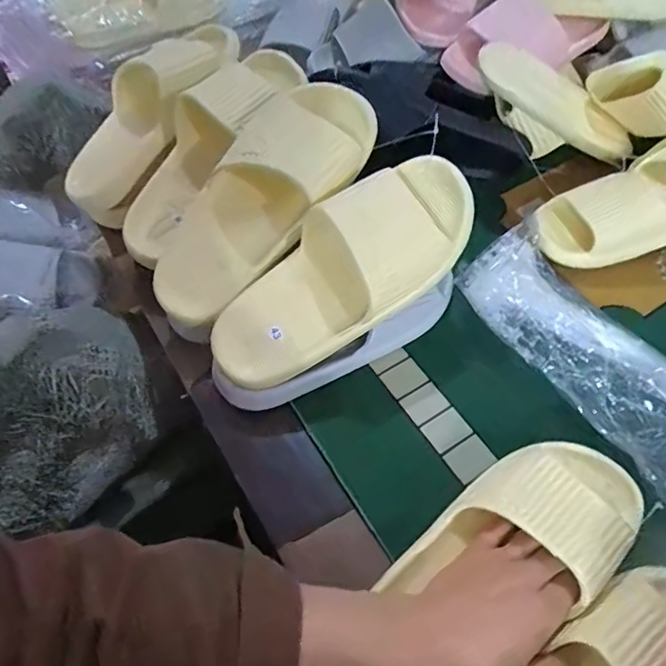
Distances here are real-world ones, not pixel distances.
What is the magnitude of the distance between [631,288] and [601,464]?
24.1 centimetres

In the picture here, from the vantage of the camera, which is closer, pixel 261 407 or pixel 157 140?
pixel 261 407

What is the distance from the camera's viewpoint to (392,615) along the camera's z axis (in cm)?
32.6

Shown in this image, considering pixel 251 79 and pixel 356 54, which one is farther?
pixel 356 54

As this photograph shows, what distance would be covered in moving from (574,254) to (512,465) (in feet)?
0.865

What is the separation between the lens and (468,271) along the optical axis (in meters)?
0.499

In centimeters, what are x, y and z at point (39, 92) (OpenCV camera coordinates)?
(-37.6, -30.8, 64.7)

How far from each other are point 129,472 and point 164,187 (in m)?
0.309

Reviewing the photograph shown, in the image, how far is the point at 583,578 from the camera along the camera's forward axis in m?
0.327

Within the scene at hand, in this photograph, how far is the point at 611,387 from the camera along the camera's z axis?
0.443m

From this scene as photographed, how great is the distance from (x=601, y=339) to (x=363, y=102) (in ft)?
1.018

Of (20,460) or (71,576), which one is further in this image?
(20,460)

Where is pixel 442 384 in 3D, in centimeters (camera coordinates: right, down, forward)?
(10.2, 4.7, 46.7)

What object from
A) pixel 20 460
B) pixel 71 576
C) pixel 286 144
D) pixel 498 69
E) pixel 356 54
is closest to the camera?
pixel 71 576

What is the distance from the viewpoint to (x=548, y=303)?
0.477 metres

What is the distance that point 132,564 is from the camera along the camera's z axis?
0.994 feet

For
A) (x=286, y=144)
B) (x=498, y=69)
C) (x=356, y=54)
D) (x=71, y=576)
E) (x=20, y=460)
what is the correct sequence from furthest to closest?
(x=356, y=54) > (x=498, y=69) > (x=20, y=460) > (x=286, y=144) > (x=71, y=576)

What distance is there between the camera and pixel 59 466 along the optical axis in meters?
0.525

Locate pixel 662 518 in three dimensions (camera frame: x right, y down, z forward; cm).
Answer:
(25.7, 14.5, 39.5)

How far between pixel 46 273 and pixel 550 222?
2.051ft

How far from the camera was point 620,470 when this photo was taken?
1.304 feet

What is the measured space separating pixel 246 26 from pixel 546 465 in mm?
882

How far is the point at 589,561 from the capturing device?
33.7 centimetres
